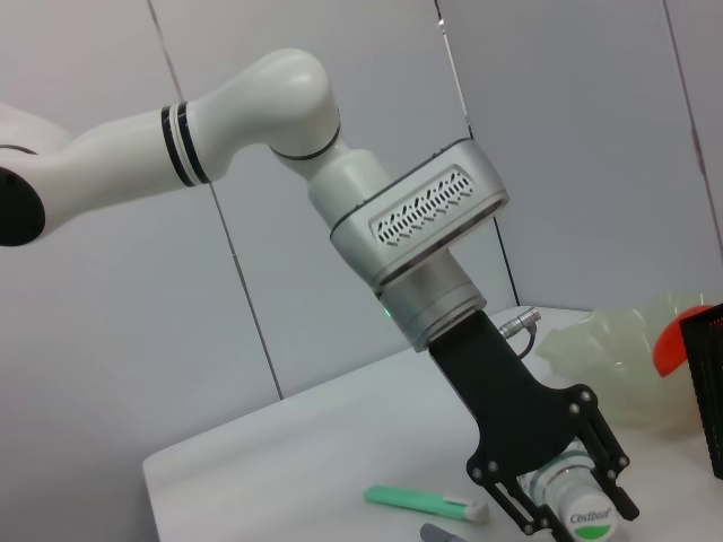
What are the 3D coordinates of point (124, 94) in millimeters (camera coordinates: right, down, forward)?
(-308, -225, 870)

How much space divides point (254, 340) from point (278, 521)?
0.38 m

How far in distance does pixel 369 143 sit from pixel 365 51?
0.427 feet

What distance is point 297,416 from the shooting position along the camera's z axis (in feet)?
2.83

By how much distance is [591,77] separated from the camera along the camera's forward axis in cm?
79.0

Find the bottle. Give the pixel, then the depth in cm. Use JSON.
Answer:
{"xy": [580, 515], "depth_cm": 39.8}

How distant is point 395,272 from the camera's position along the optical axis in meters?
0.42

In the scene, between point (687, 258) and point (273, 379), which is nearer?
point (687, 258)

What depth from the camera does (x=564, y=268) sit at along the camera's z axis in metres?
0.96

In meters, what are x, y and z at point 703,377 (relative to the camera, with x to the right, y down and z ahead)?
(0.214, 0.067, 0.443)

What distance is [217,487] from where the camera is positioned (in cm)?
71.3

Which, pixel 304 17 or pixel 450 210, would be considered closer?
pixel 450 210

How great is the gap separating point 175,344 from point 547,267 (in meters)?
0.53

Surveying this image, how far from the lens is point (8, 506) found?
2.758 feet

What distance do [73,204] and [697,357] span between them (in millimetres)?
433

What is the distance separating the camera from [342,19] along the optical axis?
96.7 centimetres

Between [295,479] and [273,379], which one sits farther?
[273,379]

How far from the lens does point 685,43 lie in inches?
26.20
